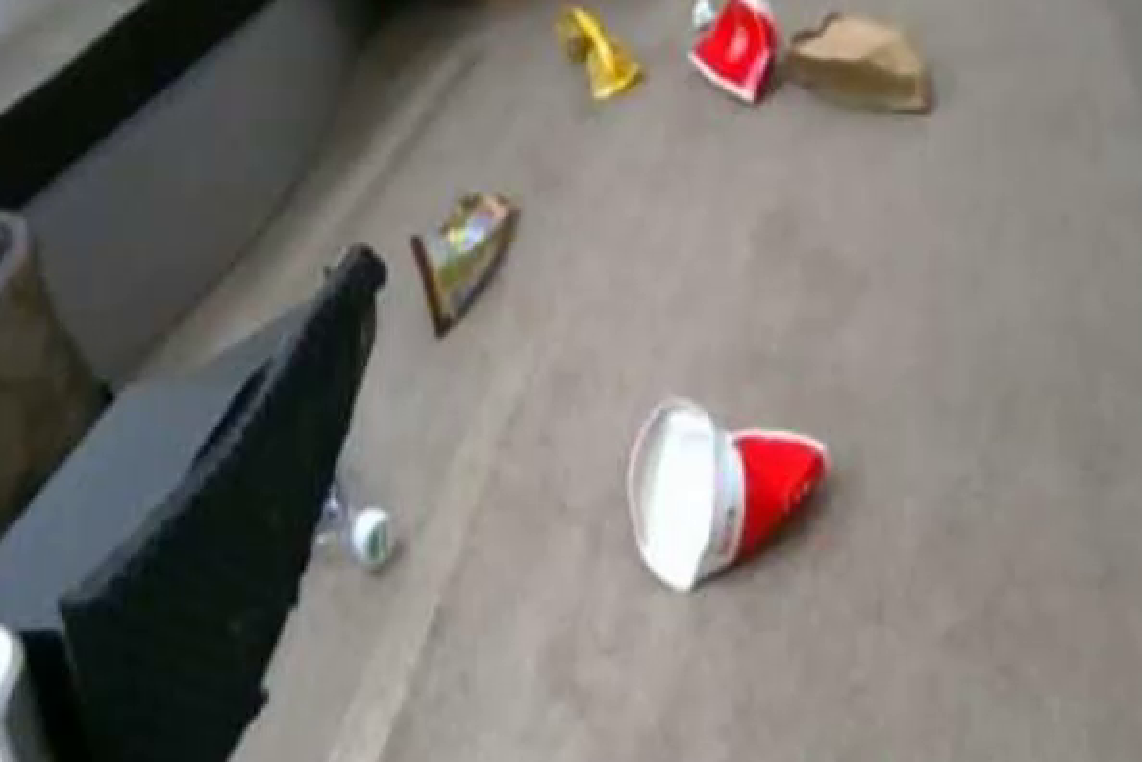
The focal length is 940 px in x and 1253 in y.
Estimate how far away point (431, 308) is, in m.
0.950
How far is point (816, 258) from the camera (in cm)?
90.1
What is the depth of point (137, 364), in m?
1.067
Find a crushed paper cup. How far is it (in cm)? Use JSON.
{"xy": [710, 495], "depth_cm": 63.3}
